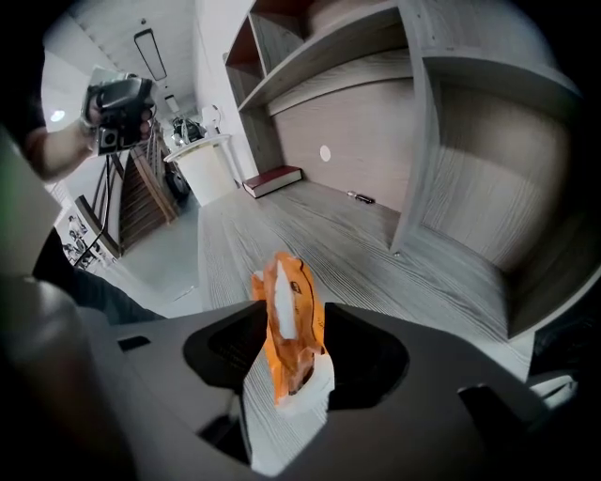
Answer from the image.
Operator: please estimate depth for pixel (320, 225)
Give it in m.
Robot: Estimated at 0.322 meters.
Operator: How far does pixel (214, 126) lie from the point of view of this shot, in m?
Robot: About 1.130 meters.
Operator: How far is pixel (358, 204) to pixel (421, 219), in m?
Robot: It comes to 0.161 meters.
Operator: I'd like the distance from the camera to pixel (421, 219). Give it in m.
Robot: Maybe 0.244 meters.
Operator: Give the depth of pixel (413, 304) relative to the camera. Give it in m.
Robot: Close to 0.150 meters.
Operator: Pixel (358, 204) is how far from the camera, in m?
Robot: Maybe 0.360 meters.
